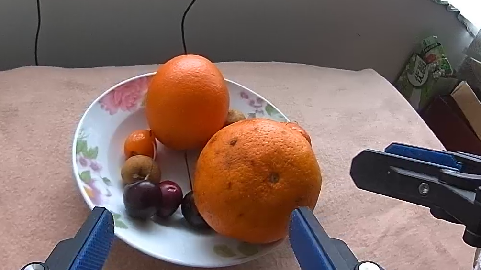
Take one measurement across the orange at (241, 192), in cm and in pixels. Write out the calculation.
Physical span ≈ 7.0 cm
Edge pixels: (210, 225), (299, 134)
Span in the image = sqrt((299 - 210)^2 + (225 - 134)^2) = 127 px
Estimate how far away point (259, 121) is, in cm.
16.5
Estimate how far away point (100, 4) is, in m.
0.376
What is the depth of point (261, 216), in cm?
14.4
